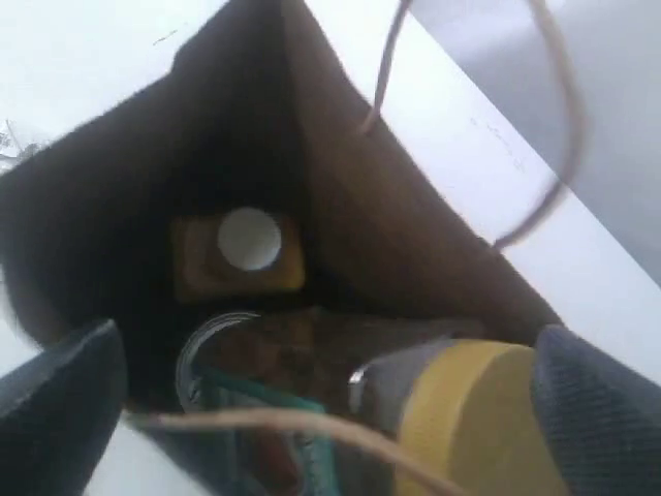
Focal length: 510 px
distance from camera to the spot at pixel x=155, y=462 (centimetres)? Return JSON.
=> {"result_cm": 37.4}
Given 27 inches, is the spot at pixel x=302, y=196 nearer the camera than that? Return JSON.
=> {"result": true}
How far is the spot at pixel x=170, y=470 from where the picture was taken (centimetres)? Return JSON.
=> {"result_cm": 37.6}
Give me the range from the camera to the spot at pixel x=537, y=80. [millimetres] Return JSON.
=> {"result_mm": 621}
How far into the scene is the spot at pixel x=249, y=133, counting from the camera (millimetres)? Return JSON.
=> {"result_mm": 262}
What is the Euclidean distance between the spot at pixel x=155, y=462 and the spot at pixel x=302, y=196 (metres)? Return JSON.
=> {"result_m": 0.234}
